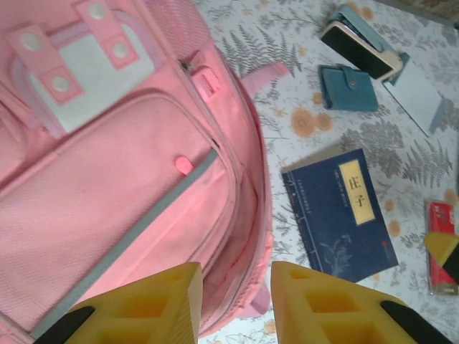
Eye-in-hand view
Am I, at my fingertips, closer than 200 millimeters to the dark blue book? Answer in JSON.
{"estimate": false}
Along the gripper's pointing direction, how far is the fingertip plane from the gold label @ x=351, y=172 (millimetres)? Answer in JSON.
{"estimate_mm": 303}
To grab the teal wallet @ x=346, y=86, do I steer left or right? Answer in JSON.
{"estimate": "right"}
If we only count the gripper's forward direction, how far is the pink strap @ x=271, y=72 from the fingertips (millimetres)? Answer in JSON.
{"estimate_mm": 372}
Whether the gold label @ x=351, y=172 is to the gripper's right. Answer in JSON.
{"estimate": true}
